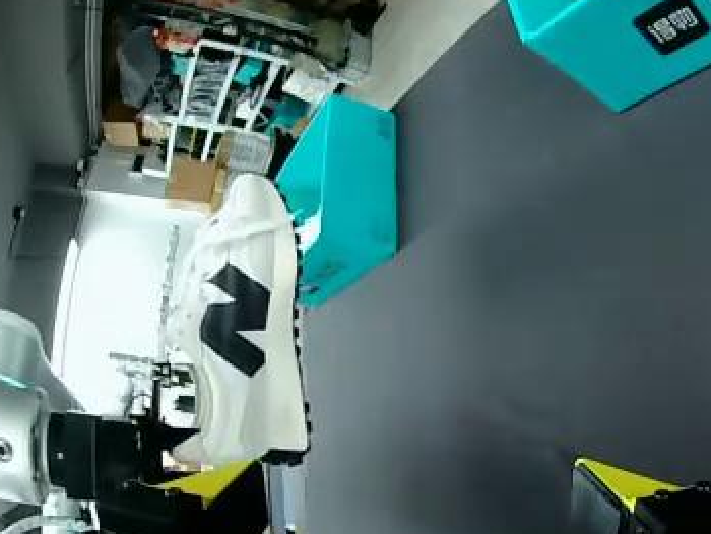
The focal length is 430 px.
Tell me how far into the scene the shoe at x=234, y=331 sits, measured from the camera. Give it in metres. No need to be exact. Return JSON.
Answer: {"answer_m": 0.35}
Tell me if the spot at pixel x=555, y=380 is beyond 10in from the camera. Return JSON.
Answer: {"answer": true}
